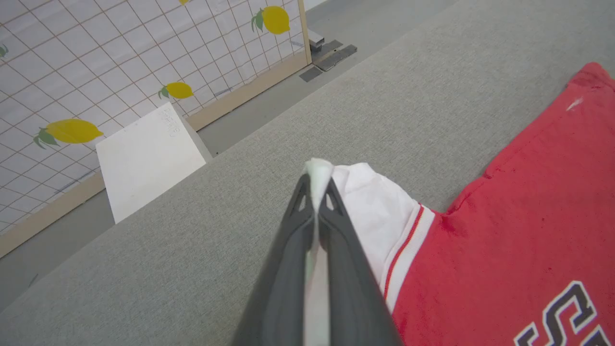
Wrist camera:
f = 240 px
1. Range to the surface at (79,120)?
The surface at (79,120) lies at roughly 21.0 in from the camera.
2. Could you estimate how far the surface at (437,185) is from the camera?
From the look of it, the surface at (437,185) is 7.8 in from the camera.
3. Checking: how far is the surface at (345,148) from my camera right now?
The z-distance from the camera to the surface at (345,148) is 9.2 in.
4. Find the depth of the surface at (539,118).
The surface at (539,118) appears at a camera distance of 8.5 in.
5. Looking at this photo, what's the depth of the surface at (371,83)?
From where the picture was taken, the surface at (371,83) is about 11.2 in away.
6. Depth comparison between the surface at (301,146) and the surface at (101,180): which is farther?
Between the surface at (301,146) and the surface at (101,180), the one lying at greater depth is the surface at (101,180).
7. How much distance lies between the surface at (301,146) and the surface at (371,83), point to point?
The straight-line distance between the surface at (301,146) and the surface at (371,83) is 4.8 in.
